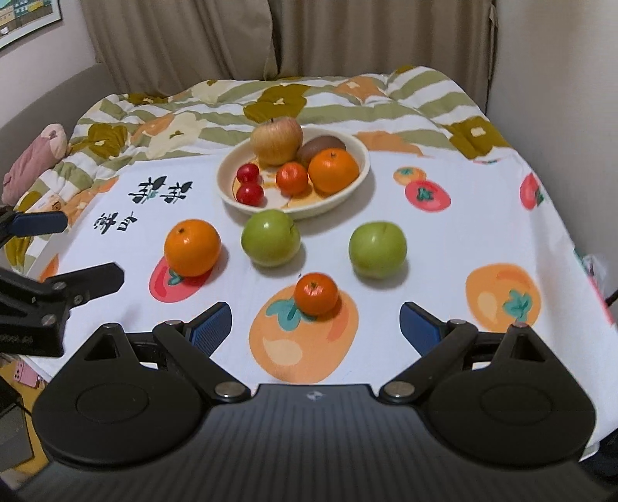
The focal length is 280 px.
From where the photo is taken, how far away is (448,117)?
853 mm

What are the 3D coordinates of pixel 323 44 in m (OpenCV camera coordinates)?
(0.050, -0.899, 1.129)

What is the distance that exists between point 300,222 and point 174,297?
0.161 metres

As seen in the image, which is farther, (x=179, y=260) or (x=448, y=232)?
(x=448, y=232)

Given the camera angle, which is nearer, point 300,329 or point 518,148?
point 300,329

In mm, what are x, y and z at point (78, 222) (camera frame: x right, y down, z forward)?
(-390, -25, 362)

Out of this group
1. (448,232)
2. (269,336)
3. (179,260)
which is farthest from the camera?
(448,232)

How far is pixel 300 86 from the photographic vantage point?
38.01 inches

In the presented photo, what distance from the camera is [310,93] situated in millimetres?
914

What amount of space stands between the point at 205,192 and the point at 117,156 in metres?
0.882

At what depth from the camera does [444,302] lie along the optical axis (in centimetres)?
23.8

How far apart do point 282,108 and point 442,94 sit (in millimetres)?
581

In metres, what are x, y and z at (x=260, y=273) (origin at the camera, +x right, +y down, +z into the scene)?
(-0.051, 0.036, 0.280)

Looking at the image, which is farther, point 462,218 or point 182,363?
point 462,218

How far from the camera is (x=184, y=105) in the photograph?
3.923 feet

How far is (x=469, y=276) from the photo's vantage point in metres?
0.253

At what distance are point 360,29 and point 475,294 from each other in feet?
4.258

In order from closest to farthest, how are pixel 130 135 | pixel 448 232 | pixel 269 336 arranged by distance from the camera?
pixel 269 336 → pixel 448 232 → pixel 130 135

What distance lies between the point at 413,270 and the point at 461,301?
5.6 cm

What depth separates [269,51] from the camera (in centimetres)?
105.8

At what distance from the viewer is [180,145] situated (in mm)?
876

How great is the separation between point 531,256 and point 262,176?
355 mm

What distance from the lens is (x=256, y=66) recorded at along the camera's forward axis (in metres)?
1.143
